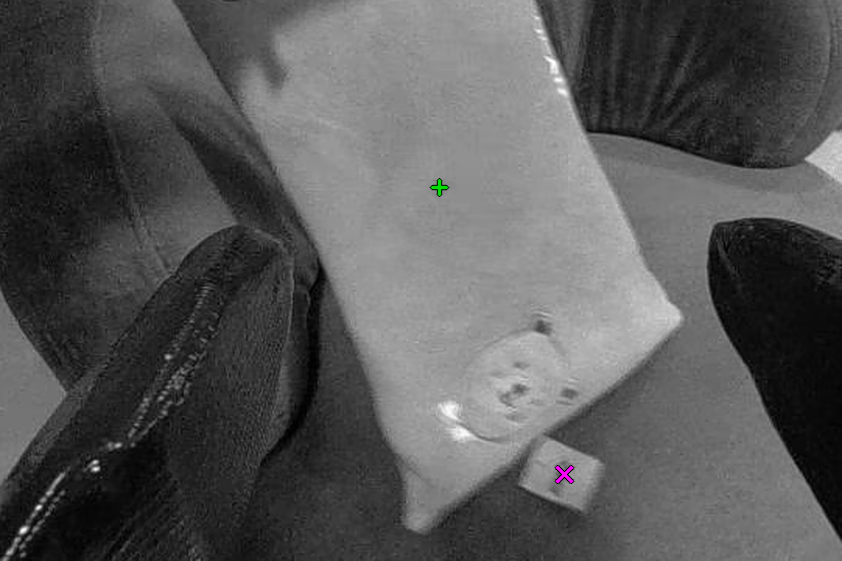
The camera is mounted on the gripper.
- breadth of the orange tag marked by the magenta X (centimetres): 5
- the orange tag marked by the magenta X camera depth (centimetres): 45
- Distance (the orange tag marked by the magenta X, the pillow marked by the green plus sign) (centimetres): 22
